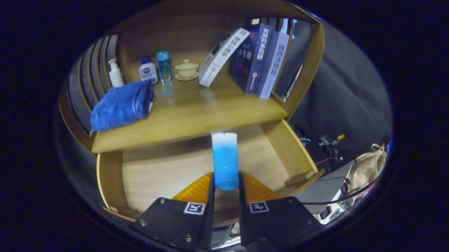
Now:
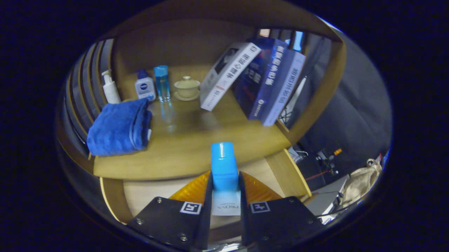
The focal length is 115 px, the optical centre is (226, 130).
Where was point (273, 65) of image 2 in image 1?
[261, 43]
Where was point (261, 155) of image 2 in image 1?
[259, 121]
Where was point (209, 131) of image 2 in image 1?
[207, 101]
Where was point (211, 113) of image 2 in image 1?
[209, 88]
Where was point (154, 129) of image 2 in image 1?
[155, 102]
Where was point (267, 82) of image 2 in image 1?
[258, 57]
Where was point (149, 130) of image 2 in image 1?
[151, 102]
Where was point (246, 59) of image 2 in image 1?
[237, 40]
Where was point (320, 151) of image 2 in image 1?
[323, 137]
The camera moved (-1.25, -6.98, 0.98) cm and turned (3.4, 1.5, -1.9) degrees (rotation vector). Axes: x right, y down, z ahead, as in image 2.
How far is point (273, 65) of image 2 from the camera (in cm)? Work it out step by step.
Match in image 1: (261, 43)
Lens distortion: too large to triangulate
Depth by eye ≈ 19.4 cm
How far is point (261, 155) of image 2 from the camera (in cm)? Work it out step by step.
Match in image 1: (259, 121)
Lens distortion: too large to triangulate
Depth by eye ≈ 24.2 cm
